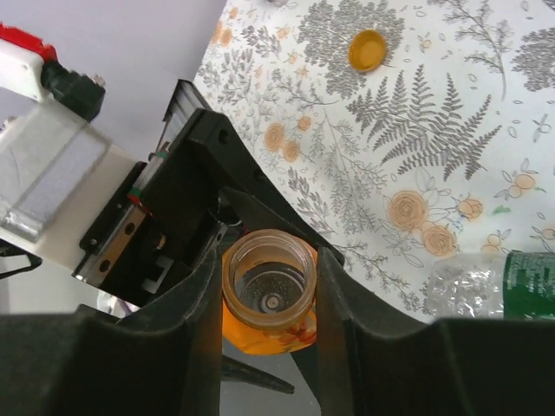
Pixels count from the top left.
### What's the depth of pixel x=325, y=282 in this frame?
104 mm

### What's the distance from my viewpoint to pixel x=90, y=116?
125 mm

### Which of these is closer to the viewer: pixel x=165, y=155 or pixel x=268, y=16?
pixel x=165, y=155

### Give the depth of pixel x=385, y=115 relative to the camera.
350 mm

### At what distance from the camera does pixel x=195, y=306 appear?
84 mm

